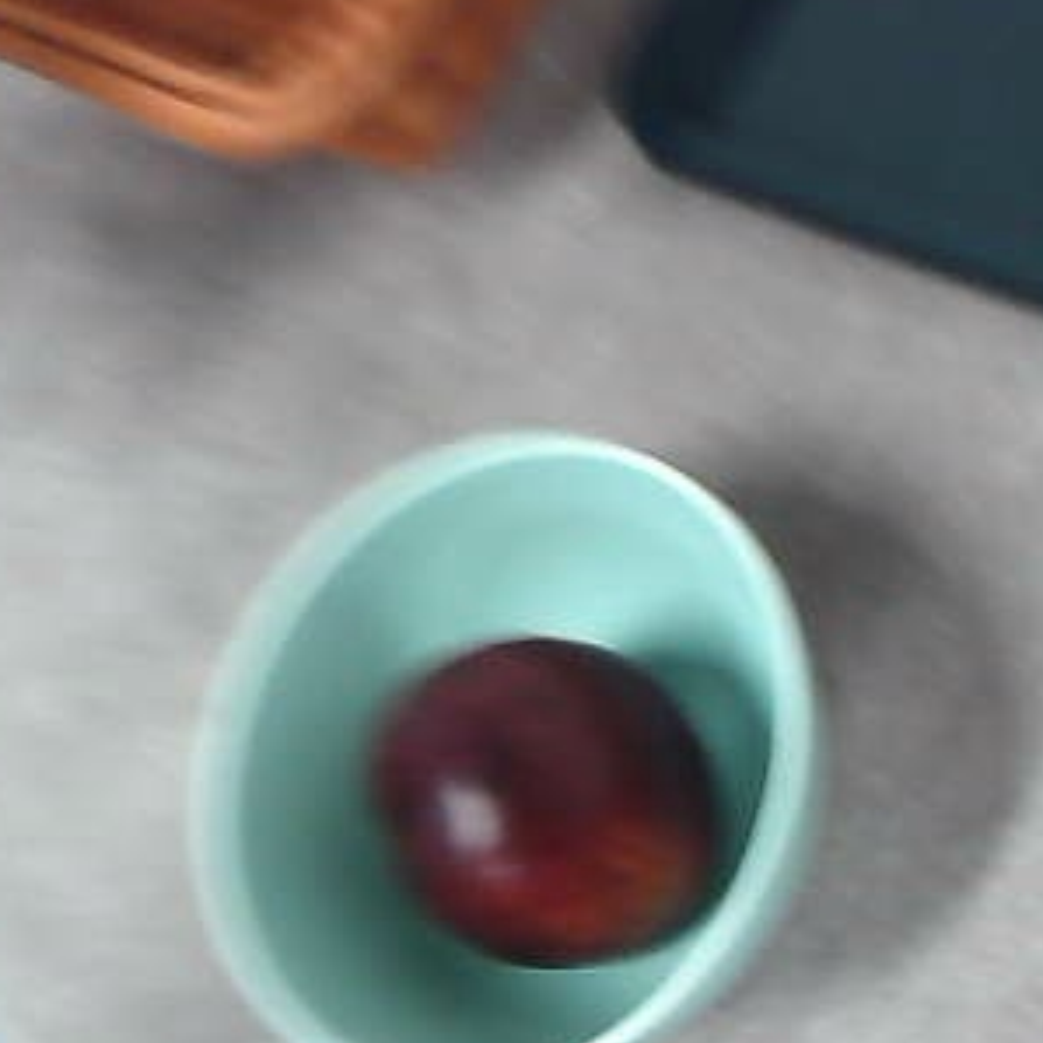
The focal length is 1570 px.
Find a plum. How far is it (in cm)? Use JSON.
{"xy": [540, 771], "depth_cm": 26.6}
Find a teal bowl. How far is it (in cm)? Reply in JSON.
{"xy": [533, 533], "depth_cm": 29.6}
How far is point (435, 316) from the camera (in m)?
0.379
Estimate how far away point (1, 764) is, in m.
0.403
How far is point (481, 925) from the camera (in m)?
0.273
